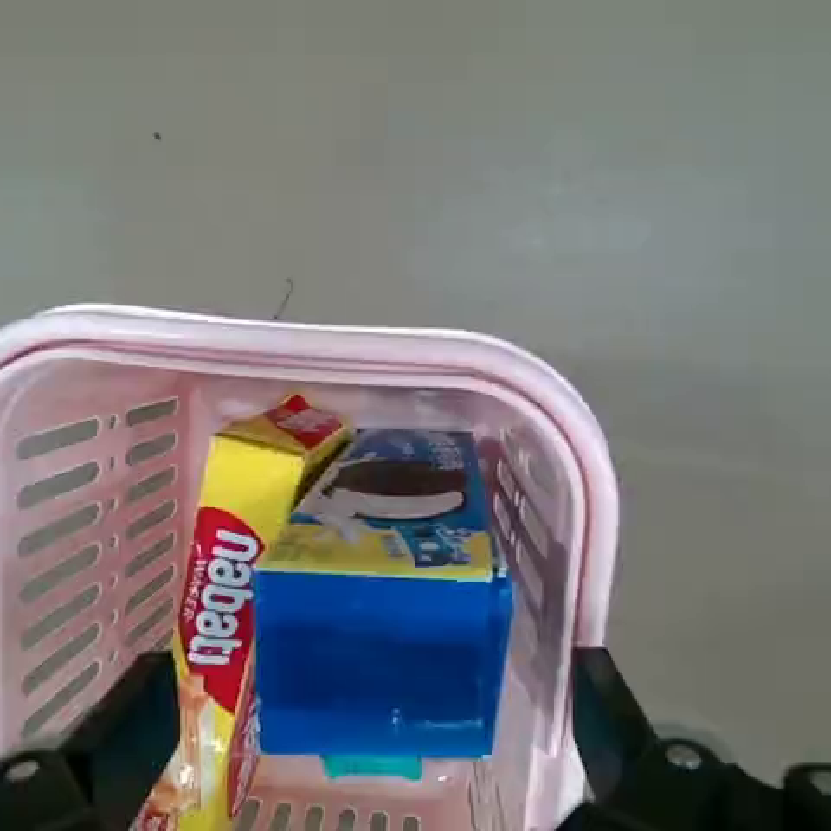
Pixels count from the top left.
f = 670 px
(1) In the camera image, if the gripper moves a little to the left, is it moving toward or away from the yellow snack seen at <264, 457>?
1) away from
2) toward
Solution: 2
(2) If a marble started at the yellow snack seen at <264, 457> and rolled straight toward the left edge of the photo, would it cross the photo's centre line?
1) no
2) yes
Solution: 1
